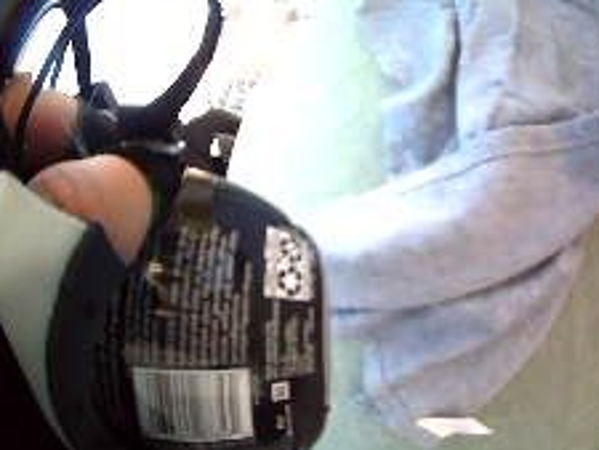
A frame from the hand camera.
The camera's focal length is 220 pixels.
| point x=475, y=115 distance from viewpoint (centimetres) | 10 |
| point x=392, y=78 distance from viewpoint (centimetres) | 15 |
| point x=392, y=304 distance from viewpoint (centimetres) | 13 |
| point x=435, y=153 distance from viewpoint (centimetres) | 12 |
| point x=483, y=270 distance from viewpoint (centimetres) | 9 |
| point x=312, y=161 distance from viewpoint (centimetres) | 22 |
